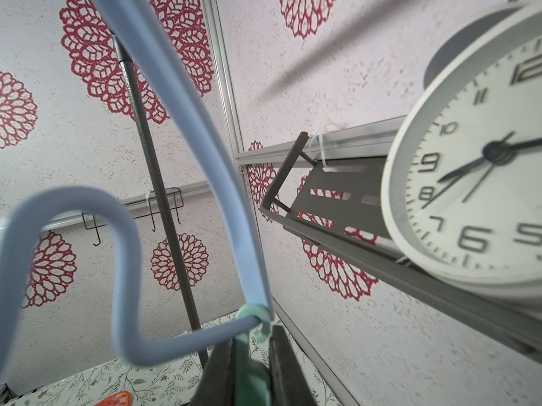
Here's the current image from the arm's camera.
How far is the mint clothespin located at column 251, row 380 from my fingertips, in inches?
Roughly 1.1 in
